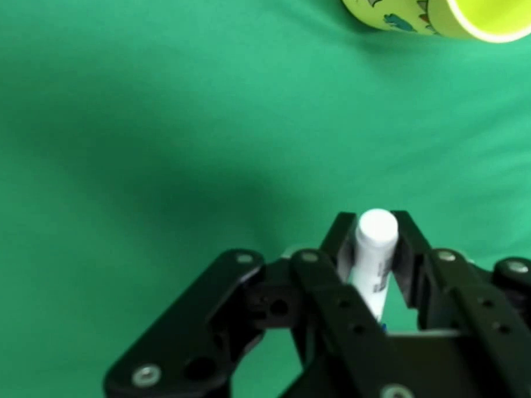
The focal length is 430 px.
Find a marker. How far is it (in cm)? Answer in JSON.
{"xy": [374, 267], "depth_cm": 15.9}
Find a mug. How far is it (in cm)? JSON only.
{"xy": [413, 11], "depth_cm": 20.4}
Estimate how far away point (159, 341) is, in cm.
9.1
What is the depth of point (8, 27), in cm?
20.2
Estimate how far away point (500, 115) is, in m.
0.339
